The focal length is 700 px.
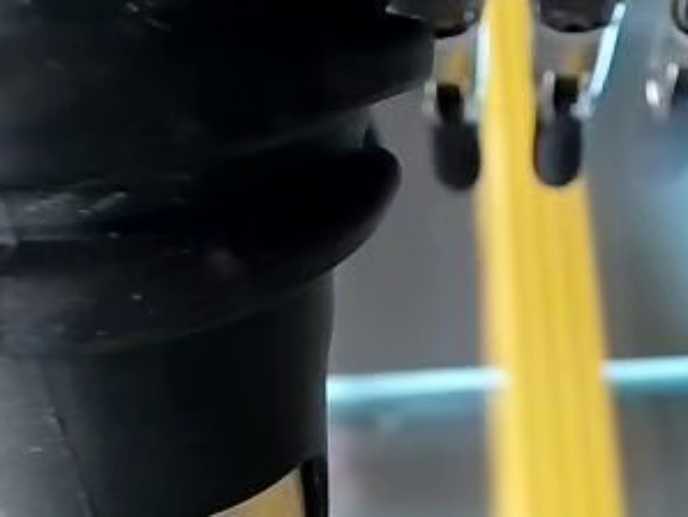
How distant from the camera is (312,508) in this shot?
8.2 centimetres

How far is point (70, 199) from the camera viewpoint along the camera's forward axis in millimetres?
57

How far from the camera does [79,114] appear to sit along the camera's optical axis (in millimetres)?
53

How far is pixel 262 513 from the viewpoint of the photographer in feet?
0.247

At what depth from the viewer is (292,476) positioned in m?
0.077

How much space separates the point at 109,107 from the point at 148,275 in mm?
13

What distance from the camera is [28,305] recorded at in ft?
0.191

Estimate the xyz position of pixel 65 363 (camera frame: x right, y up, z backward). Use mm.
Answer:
(-22, -9, -62)

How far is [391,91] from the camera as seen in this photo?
68mm

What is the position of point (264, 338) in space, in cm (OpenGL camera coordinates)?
(-0.7, -0.8, -6.9)

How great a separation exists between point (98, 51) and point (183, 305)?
0.020 meters

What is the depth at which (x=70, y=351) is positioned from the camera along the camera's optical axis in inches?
2.40

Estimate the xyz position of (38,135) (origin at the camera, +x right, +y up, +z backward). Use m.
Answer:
(-0.021, 0.009, -0.053)

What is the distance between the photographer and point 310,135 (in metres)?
0.064
